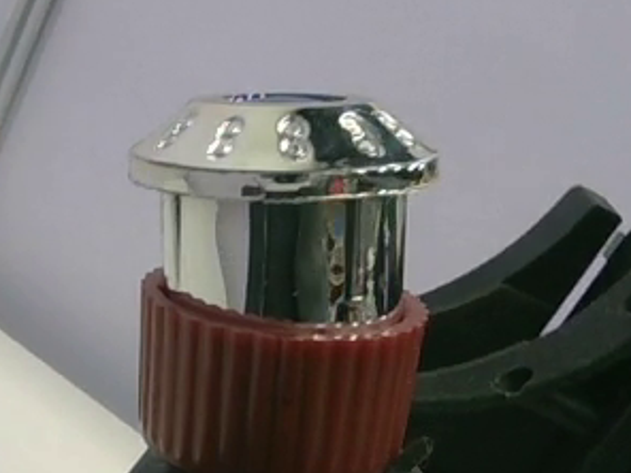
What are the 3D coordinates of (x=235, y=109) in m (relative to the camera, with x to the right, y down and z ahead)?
(-0.010, -0.015, 0.102)

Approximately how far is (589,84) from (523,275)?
0.53 m

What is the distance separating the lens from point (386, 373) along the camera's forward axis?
0.10m

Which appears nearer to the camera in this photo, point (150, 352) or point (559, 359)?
point (150, 352)

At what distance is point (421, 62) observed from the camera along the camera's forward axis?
30.24 inches

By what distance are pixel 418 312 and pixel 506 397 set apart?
87 mm

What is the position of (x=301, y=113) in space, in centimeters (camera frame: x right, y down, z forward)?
(-0.2, -1.4, 10.1)

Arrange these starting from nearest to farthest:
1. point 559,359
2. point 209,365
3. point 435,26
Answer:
1. point 209,365
2. point 559,359
3. point 435,26

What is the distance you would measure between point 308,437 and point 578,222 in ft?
0.51

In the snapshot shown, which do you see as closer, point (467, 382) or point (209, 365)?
point (209, 365)

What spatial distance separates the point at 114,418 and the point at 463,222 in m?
0.39

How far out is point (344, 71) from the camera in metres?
0.79

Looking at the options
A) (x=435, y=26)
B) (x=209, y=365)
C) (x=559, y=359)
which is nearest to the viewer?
(x=209, y=365)

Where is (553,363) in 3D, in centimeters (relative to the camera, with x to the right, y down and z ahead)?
(5.4, 2.9, 18.8)

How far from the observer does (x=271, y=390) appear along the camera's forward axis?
0.10 m

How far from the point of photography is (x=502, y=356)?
199 mm

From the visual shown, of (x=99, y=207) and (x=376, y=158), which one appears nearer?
(x=376, y=158)

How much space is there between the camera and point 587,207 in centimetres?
23.3

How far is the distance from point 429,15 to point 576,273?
56.6 cm

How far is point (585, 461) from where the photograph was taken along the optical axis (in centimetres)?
18.7

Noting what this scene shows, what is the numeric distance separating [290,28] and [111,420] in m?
0.41

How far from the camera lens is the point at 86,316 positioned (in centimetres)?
89.8

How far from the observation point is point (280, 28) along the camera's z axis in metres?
0.81
